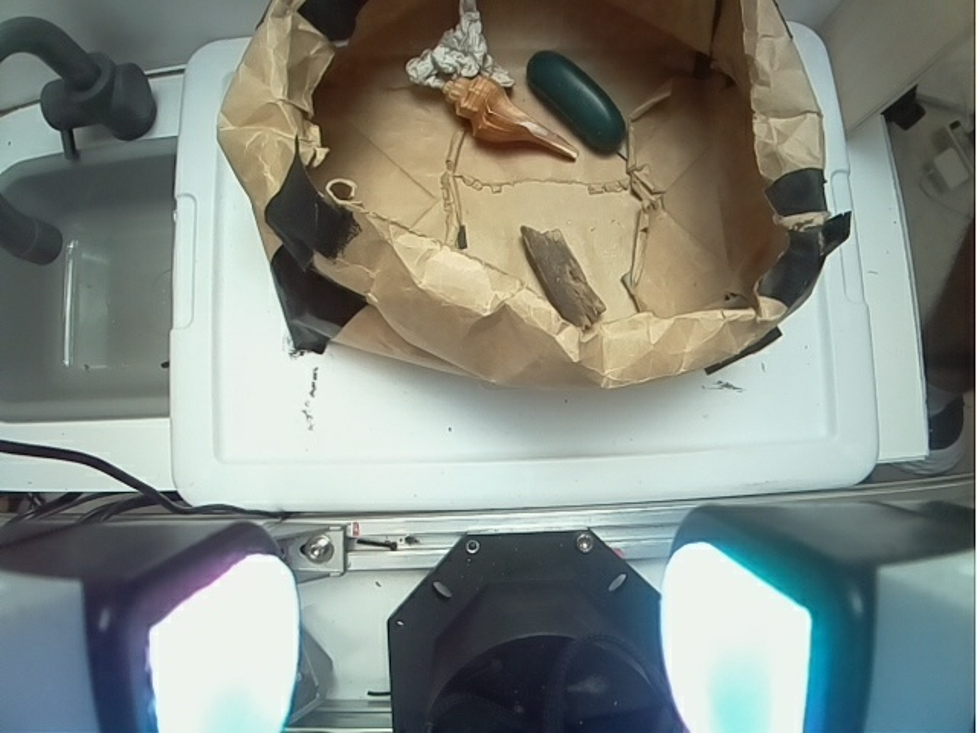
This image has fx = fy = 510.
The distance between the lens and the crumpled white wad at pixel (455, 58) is 0.28 meters.
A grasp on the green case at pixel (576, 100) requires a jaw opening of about 0.03 meters.
